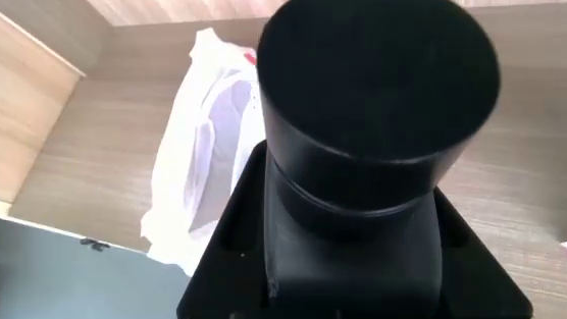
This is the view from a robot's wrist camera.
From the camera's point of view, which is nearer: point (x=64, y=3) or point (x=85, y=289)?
point (x=64, y=3)

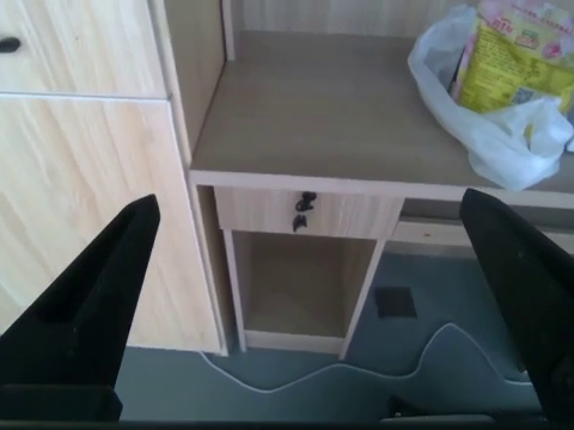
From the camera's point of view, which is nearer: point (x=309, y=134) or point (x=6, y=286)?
point (x=309, y=134)

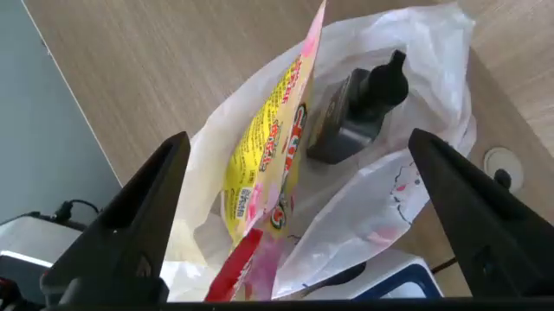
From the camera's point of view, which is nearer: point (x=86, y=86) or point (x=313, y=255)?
point (x=313, y=255)

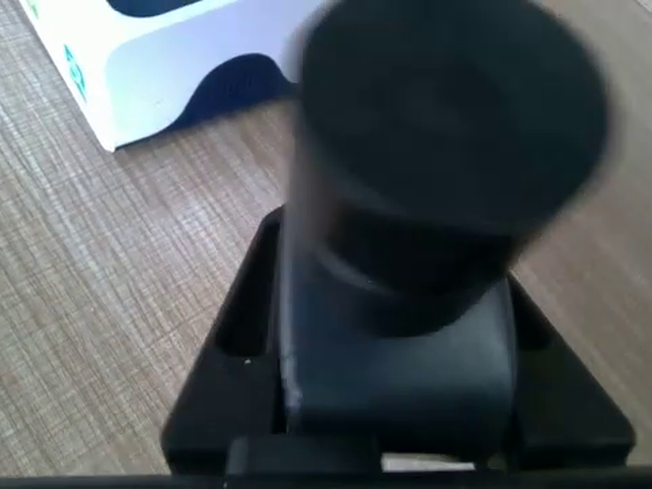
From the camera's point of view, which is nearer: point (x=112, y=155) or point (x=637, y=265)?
point (x=112, y=155)

